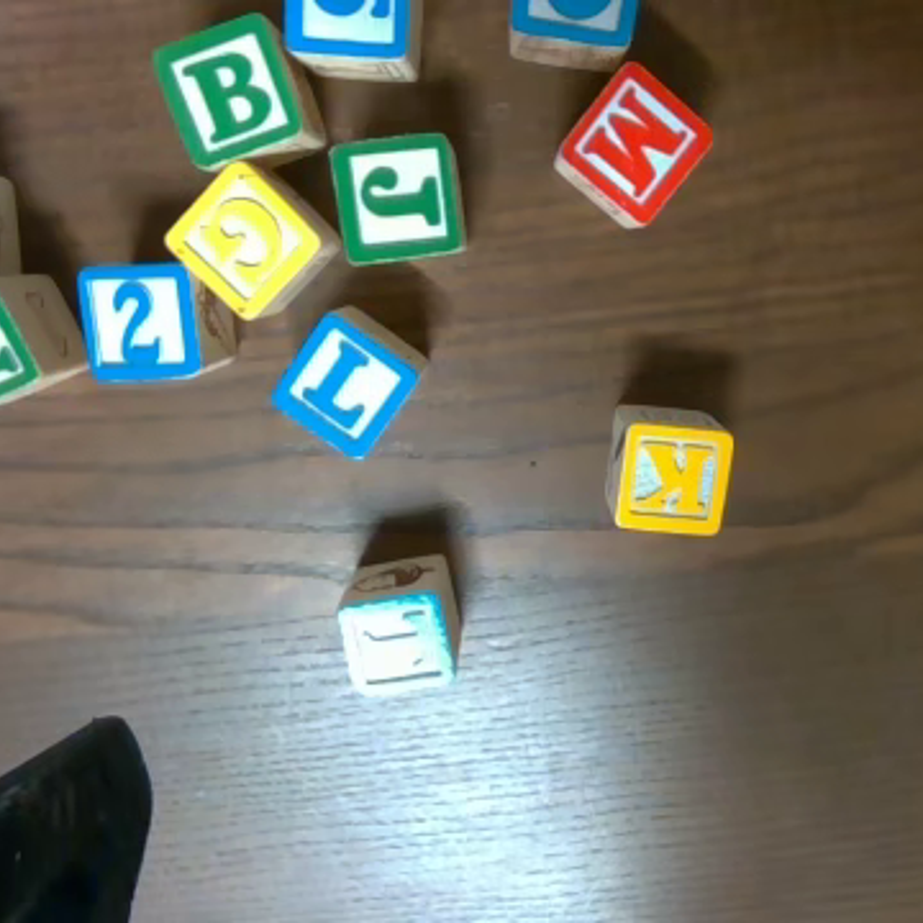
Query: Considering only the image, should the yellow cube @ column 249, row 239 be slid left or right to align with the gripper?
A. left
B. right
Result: B. right
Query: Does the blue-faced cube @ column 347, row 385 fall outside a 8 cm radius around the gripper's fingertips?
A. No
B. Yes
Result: B. Yes
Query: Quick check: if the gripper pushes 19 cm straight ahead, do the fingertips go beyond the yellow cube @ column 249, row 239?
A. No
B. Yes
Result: B. Yes
